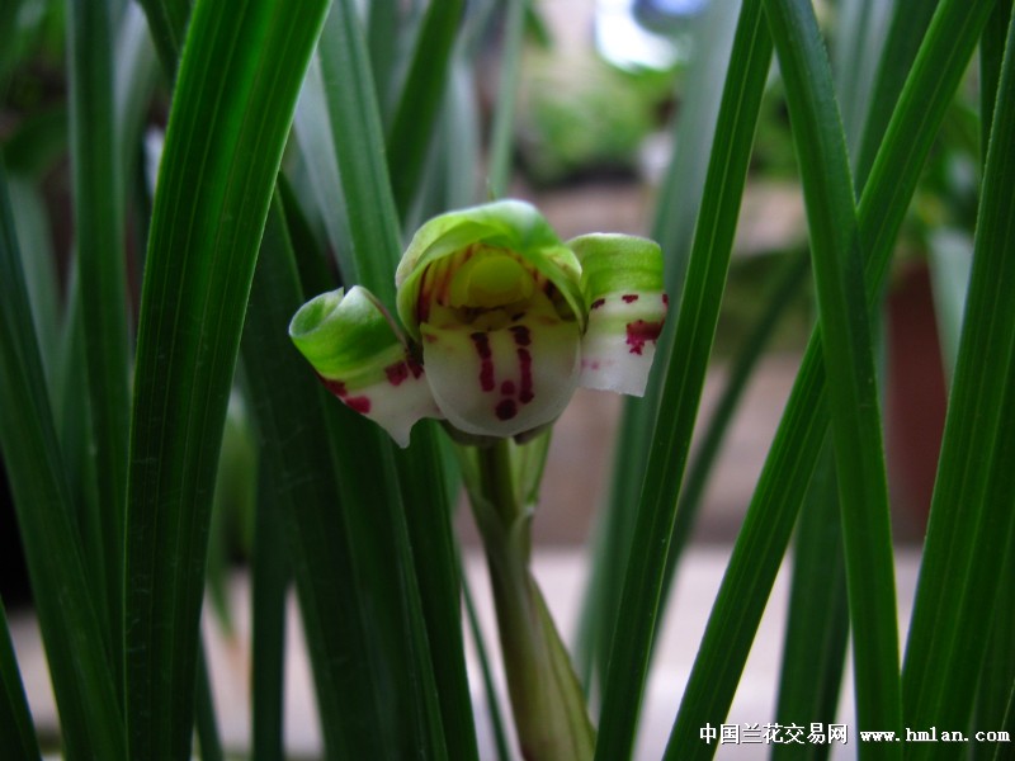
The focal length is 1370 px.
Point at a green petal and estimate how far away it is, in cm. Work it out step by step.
Pixel: (491, 234)
Edge pixels: (402, 256), (565, 246)
Size in the image = sqrt((565 - 402)^2 + (256 - 246)^2) = 163 px
Physical size: about 1.7 cm
Depth = focal length * physical size / size in the image = 1370 * 1.7 / 163 = 14.3 cm
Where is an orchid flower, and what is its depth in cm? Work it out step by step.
Pixel: (490, 325)
Edge pixels: (307, 358), (665, 294)
Size in the image = sqrt((665 - 307)^2 + (358 - 294)^2) = 364 px
Physical size: about 3.9 cm
Depth = focal length * physical size / size in the image = 1370 * 3.9 / 364 = 14.7 cm
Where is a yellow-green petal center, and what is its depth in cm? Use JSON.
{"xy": [491, 282], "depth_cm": 15.1}
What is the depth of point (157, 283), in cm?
14.0
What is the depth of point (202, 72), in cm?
13.3
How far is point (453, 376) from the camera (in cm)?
14.7
